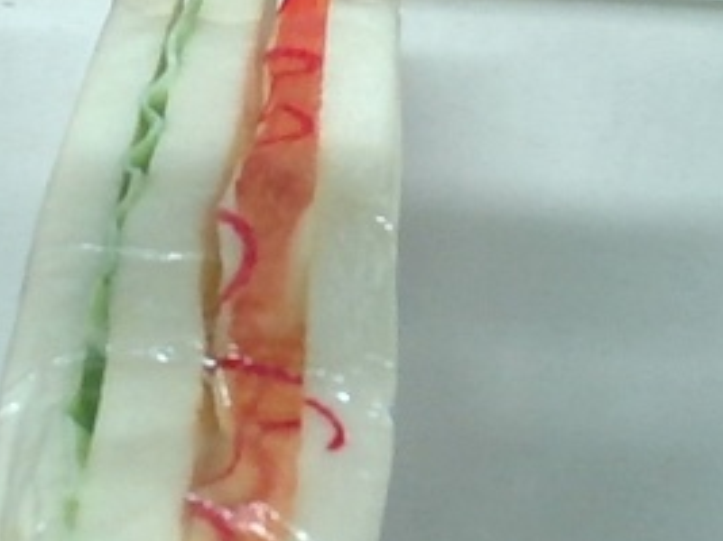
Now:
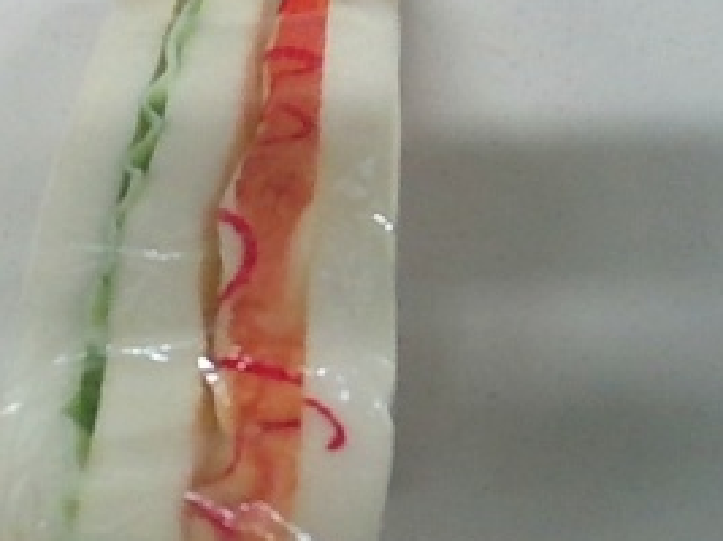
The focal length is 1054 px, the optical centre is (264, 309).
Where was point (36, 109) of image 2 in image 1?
hidden
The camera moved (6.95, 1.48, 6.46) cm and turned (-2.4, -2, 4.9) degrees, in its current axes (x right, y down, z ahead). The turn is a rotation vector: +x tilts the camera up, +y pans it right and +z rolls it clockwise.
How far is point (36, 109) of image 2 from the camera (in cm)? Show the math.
In image 1: hidden, so can't triangulate
Depth by eye: about 20.8 cm
